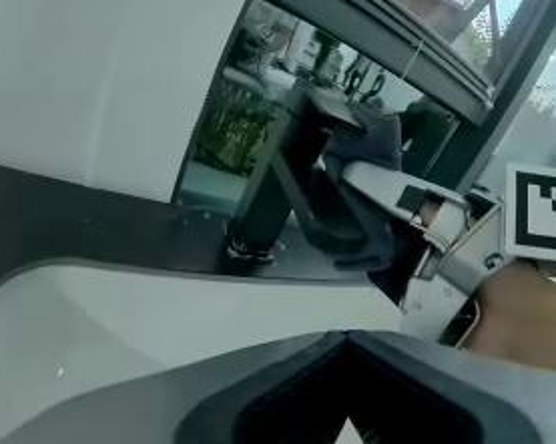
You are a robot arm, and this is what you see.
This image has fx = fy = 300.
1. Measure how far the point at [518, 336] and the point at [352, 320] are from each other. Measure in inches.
It comes to 8.6 in.
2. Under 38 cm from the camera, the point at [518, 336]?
Yep.
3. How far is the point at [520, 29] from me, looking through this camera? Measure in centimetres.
The camera is 59.7 cm from the point at [520, 29].
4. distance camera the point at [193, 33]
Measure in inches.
The camera is 10.4 in from the point at [193, 33].
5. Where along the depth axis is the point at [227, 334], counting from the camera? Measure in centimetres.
Estimated at 28.1 cm.
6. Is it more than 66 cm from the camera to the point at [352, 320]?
Nope.
